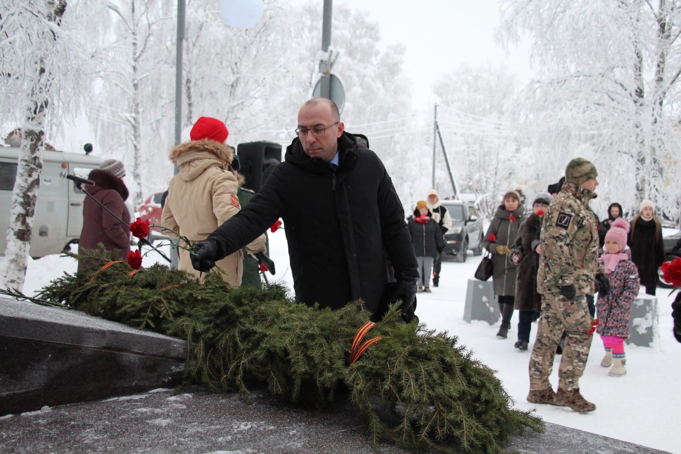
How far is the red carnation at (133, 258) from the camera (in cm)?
314.8
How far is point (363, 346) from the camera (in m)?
2.322
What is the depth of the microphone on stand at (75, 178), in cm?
377.7
